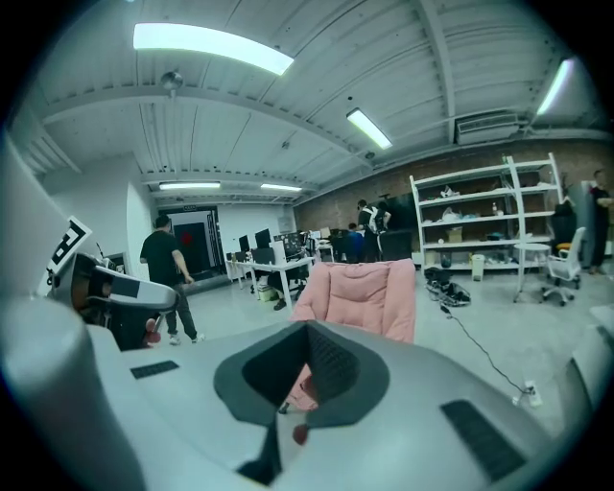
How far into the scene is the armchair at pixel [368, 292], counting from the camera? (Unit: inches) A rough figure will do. 29
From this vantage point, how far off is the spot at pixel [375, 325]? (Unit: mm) 628
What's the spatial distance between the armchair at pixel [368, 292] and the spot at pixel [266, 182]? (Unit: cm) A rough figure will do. 356
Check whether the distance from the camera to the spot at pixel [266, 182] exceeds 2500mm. Yep.
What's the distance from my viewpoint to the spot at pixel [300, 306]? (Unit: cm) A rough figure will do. 80
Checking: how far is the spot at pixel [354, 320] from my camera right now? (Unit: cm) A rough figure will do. 72
